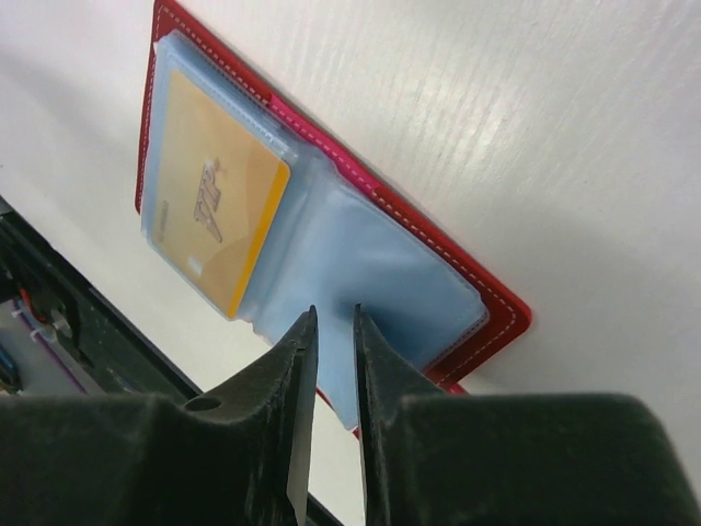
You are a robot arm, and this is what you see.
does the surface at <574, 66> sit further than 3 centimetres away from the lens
yes

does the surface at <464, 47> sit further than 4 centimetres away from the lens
yes

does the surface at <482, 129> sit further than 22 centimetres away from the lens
no

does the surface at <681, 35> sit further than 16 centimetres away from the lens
no

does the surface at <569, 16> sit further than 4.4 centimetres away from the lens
yes

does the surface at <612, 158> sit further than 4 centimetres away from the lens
yes

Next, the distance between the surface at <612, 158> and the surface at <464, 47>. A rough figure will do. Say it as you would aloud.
four centimetres

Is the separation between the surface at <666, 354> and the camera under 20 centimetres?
yes

